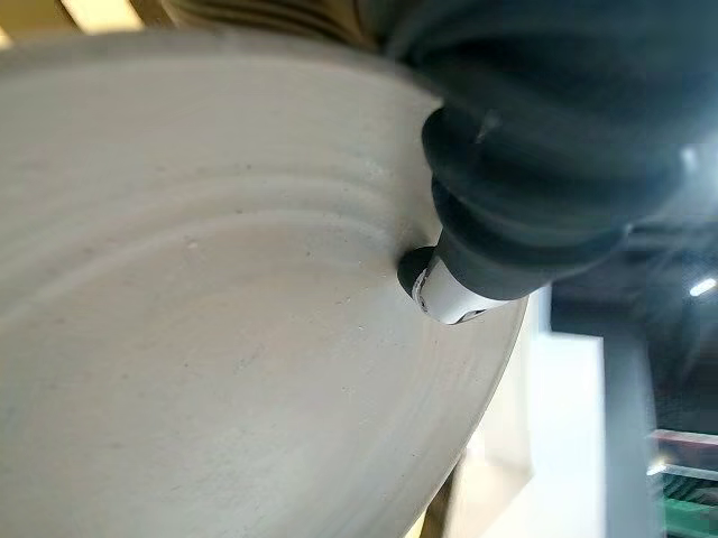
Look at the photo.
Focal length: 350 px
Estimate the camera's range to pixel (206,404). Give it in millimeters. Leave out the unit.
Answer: 112
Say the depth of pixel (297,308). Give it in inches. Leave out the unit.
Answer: 4.5
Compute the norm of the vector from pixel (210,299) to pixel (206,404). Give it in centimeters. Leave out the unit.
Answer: 3.7
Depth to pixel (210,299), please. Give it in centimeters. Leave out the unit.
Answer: 9.8
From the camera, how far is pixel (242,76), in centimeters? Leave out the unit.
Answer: 6.3
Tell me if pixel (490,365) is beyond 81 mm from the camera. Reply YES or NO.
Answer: YES
